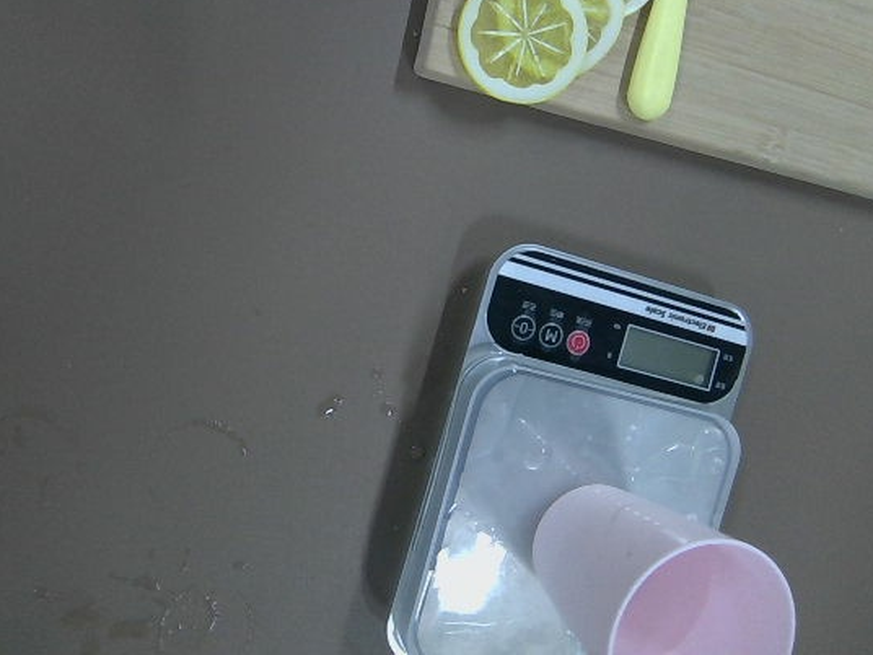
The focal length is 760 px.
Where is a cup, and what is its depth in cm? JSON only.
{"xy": [640, 577], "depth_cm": 25.6}
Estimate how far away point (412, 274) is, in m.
0.357
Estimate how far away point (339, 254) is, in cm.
34.8
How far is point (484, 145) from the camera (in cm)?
35.8
